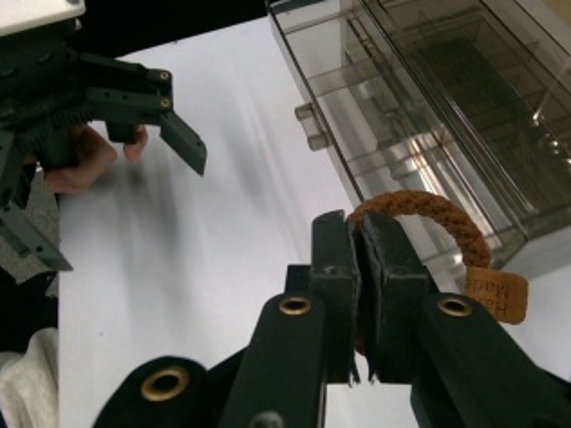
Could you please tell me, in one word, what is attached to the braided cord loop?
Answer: Tag
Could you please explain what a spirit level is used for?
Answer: A spirit level is used to check whether a surface is perfectly horizontal or vertical.
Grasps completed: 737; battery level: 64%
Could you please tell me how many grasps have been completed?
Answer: 737 grasps have been completed.
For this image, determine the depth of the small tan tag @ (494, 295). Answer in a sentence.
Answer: Seen from the camera, the small tan tag @ (494, 295) lies at a depth of 3.3 in.
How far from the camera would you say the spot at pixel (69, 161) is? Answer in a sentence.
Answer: The range from the camera to the spot at pixel (69, 161) is 11.6 in.
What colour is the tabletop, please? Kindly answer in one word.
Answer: White
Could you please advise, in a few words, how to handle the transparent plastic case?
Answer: Gently, avoiding knocks and scratches.
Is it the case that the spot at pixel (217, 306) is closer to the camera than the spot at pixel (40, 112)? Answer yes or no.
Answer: No.
